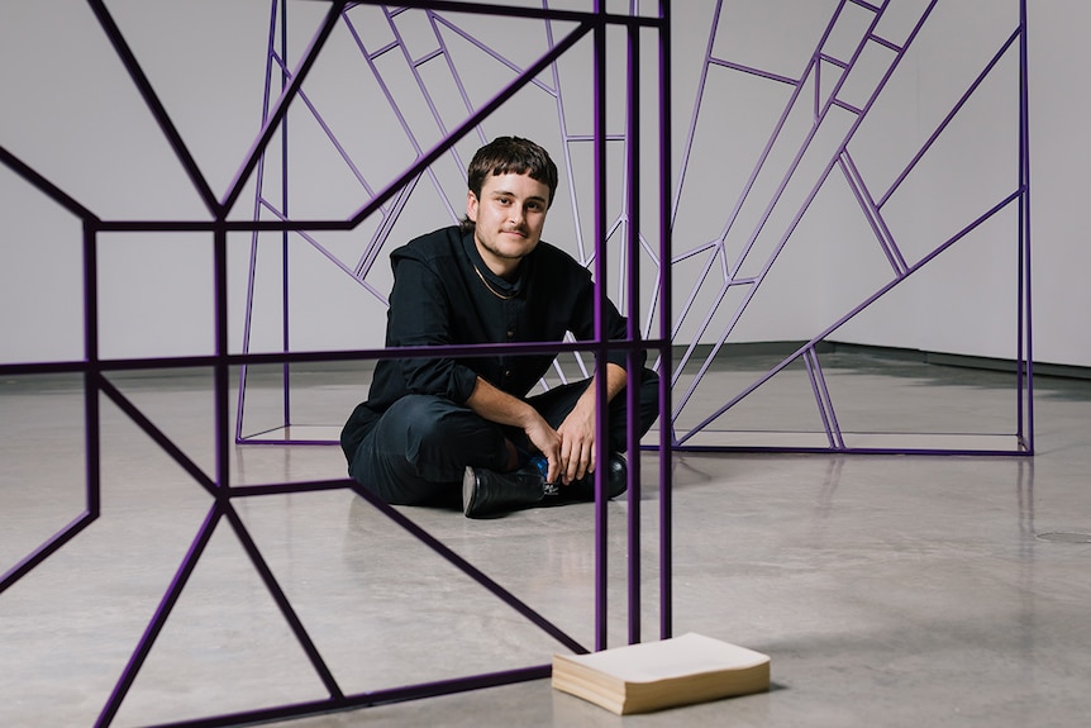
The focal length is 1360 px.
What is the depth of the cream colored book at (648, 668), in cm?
170.2
